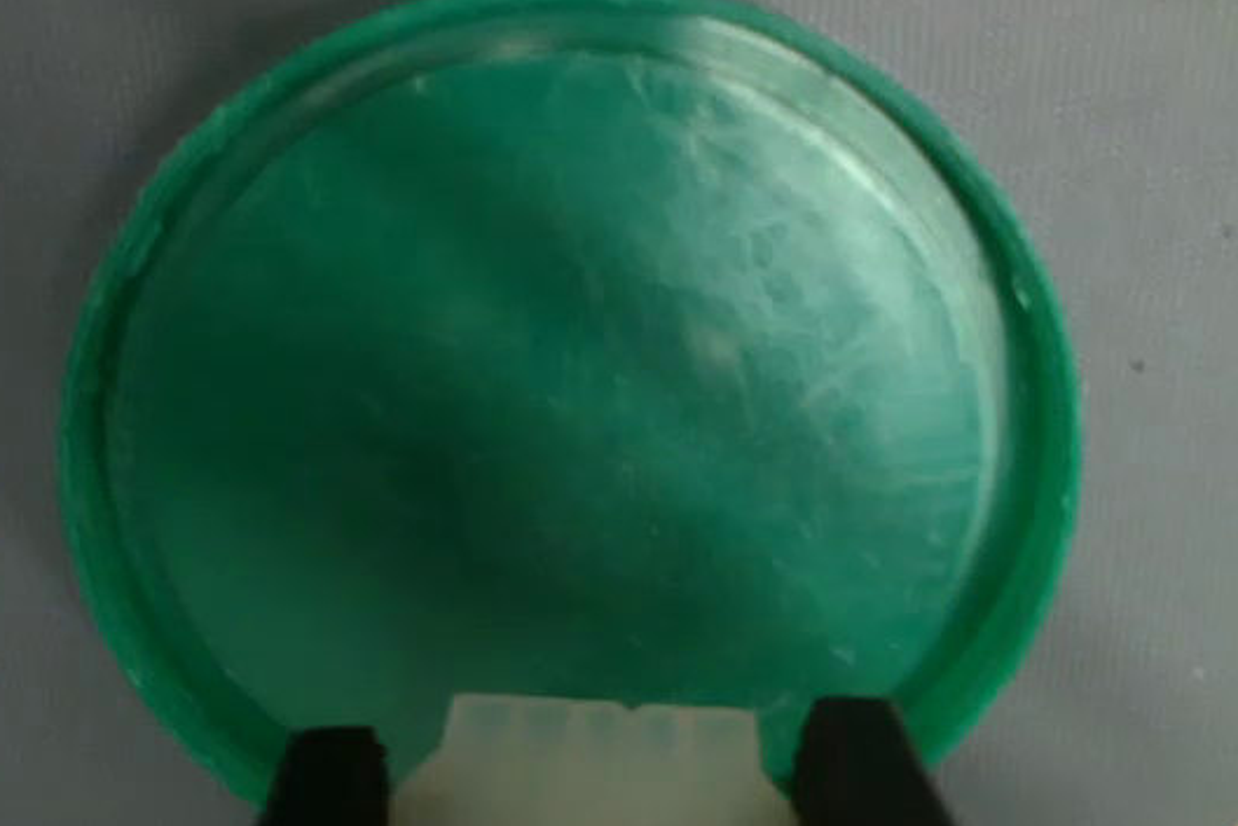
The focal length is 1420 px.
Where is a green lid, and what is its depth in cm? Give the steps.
Pixel: (576, 394)
Edge pixels: (63, 404), (1074, 367)
Size in the image = sqrt((1074 - 63)^2 + (404 - 367)^2) = 1012 px
Actual size ≈ 8.9 cm
Depth = focal length * actual size / size in the image = 1420 * 8.9 / 1012 = 12.5 cm
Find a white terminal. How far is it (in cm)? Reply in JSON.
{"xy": [588, 754], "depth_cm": 10.0}
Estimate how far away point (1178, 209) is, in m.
0.124
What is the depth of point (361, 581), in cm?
13.3
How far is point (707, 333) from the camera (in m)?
0.125
